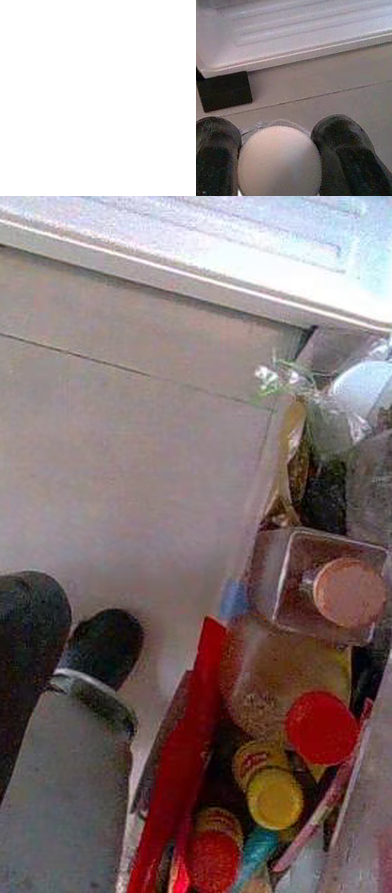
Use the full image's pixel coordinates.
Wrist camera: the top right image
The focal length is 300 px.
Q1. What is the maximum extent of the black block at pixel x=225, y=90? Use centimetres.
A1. 10.8 cm

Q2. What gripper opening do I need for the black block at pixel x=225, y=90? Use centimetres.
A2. 6.8 cm

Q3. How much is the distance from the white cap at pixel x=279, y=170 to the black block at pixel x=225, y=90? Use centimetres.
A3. 54.9 cm

